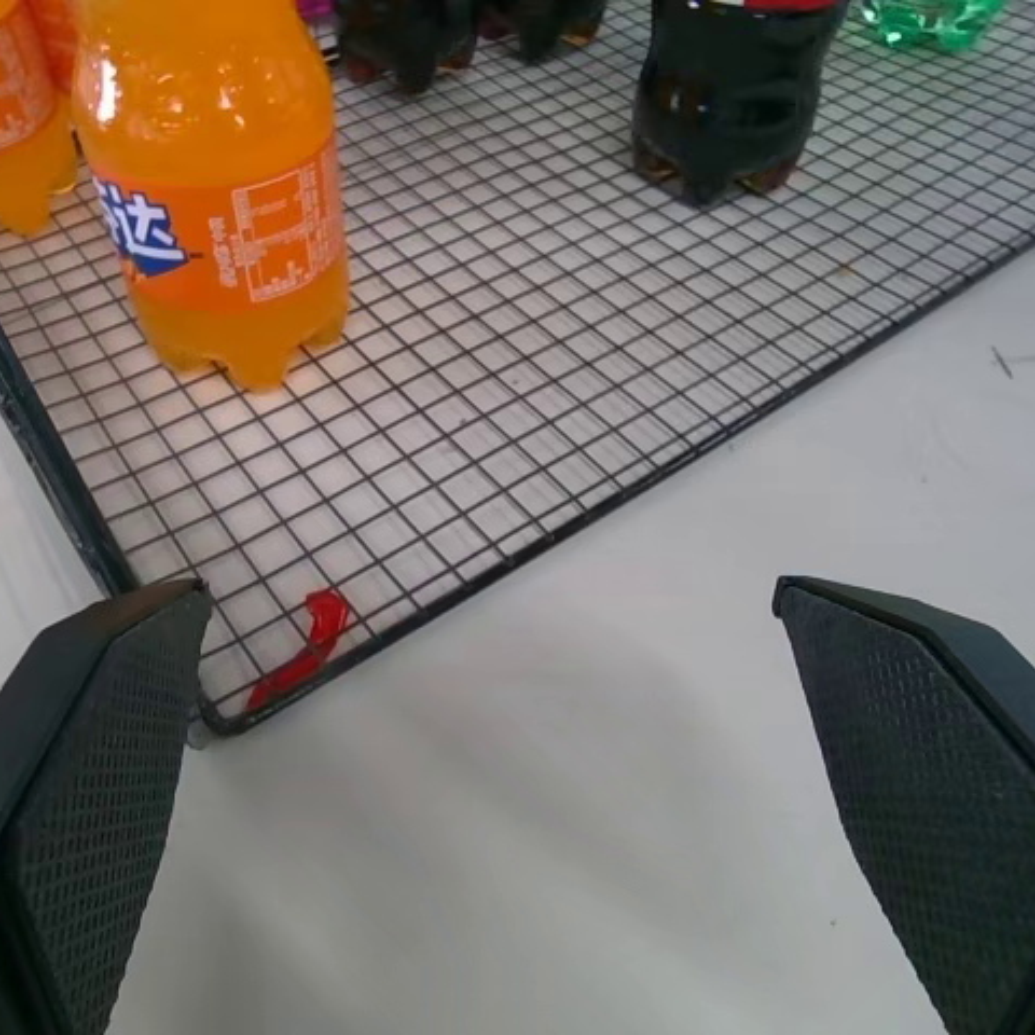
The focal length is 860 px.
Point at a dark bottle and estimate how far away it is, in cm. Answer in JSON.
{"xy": [729, 76], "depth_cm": 26.1}
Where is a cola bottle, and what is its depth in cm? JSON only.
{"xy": [533, 33], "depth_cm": 35.3}
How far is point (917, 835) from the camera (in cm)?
7.6
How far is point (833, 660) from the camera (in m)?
0.091
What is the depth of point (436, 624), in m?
0.195
